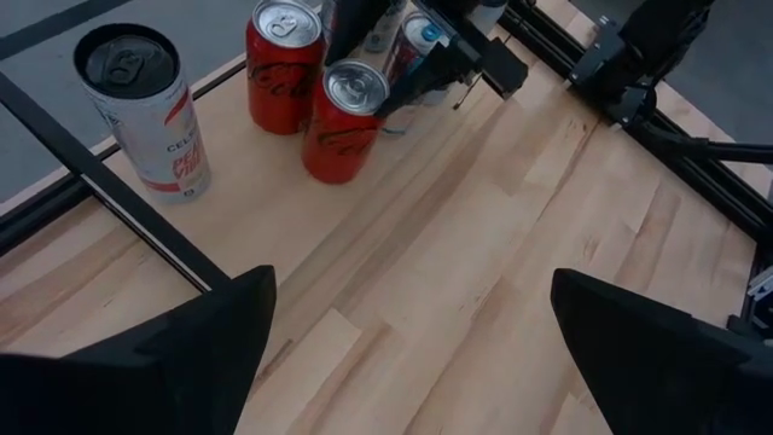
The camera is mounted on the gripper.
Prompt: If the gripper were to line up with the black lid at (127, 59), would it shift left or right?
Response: Left

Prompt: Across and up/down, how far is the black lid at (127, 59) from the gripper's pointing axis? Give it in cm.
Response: Left by 16.7 centimetres, up by 6.7 centimetres

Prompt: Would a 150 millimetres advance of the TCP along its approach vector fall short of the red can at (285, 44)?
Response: Yep

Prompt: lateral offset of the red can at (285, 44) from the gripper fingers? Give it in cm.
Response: Left by 9.3 centimetres

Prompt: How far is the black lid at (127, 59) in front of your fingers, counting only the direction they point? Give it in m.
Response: 0.153 metres

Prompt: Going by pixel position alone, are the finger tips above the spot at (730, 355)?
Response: Yep

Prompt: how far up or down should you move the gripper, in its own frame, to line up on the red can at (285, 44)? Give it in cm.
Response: Up by 8.2 centimetres

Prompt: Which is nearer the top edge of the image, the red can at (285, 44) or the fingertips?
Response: The red can at (285, 44)

